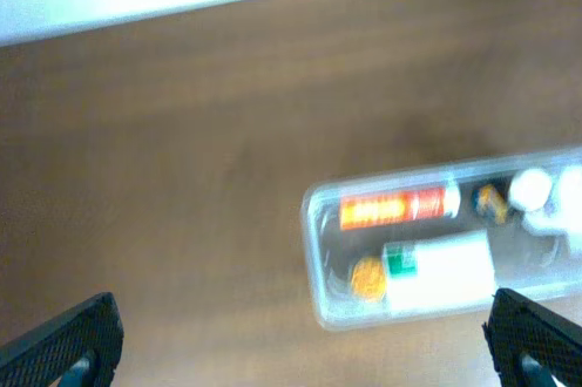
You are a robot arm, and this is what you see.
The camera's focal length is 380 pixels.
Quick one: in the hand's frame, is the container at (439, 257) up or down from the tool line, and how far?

Down 20.4 cm.

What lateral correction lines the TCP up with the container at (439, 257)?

Right 15.1 cm.

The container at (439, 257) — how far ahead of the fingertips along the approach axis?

28.4 cm.

